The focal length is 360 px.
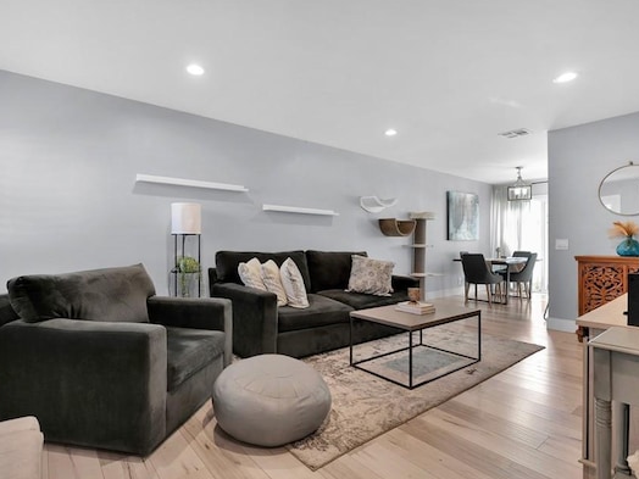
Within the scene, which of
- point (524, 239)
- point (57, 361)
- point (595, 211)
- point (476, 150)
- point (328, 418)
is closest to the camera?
point (57, 361)

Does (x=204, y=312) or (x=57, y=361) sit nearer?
(x=57, y=361)

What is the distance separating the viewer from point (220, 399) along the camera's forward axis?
1.85 m

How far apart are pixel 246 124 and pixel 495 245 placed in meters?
6.48

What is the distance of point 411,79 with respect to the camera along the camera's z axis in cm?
305

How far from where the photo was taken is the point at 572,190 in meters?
4.49

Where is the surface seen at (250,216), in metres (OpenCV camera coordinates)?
(-0.82, -0.27, 4.19)

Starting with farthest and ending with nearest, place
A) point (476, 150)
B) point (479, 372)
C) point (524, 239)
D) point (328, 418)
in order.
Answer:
point (524, 239) > point (476, 150) > point (479, 372) > point (328, 418)

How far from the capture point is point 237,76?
9.61 feet

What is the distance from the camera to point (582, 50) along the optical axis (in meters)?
2.64

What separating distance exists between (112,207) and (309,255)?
2.13 meters

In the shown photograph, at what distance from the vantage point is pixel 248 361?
81.5 inches

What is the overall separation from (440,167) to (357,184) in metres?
1.99

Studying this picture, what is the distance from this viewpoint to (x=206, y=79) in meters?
2.98

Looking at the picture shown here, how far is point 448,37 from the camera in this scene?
7.92ft

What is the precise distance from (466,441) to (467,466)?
223mm

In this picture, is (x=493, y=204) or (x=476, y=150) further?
(x=493, y=204)

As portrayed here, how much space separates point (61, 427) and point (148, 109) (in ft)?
9.29

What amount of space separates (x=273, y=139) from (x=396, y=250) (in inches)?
112

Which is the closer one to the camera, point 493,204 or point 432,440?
point 432,440

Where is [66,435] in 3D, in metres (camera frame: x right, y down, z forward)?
(-1.25, 0.97, 1.70)

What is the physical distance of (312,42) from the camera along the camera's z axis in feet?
8.05

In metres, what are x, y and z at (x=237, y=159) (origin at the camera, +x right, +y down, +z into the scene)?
(-0.96, -0.93, 4.09)
